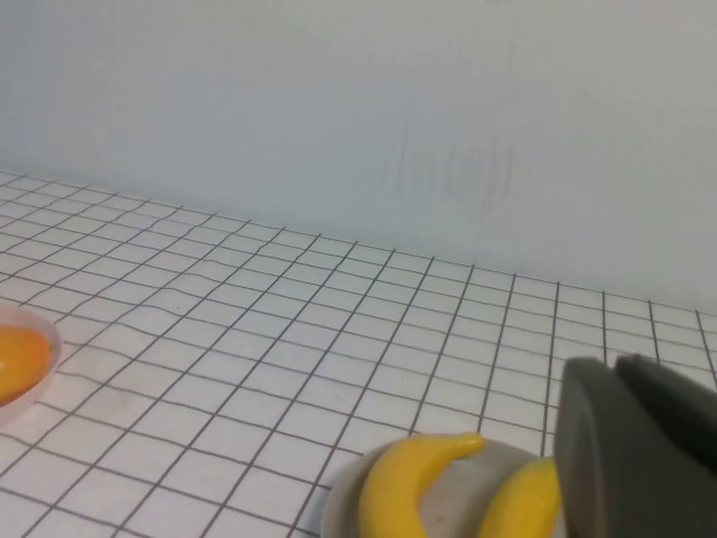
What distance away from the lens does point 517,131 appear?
28.74 inches

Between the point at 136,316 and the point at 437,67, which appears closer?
the point at 136,316

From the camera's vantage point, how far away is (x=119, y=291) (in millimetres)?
691

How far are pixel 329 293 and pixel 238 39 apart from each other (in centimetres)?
31.9

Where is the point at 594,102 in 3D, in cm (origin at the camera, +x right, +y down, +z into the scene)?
(24.1, -18.3, 69.3)

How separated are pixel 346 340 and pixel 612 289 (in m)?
0.329

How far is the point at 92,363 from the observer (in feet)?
1.856

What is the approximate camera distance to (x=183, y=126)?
86.1 centimetres

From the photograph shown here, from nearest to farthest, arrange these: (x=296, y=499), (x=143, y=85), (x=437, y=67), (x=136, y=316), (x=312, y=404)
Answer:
(x=296, y=499), (x=312, y=404), (x=136, y=316), (x=437, y=67), (x=143, y=85)

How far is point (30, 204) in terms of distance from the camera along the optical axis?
89.3cm

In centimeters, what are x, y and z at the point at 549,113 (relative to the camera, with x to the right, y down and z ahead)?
(20.1, -17.7, 71.2)

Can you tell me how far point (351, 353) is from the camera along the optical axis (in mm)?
610

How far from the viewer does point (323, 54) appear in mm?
762

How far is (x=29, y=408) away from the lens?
0.506 m

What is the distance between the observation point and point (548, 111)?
0.711 meters

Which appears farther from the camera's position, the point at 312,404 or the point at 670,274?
the point at 670,274

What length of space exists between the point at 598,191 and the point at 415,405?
0.341 m

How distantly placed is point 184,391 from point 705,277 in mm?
552

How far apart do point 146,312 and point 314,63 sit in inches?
13.25

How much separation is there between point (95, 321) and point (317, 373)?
8.68 inches

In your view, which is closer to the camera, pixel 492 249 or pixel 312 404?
pixel 312 404

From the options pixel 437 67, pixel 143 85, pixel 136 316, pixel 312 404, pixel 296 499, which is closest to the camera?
pixel 296 499

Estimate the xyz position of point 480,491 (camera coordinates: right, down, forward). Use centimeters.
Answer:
(8.3, 13.9, 45.6)
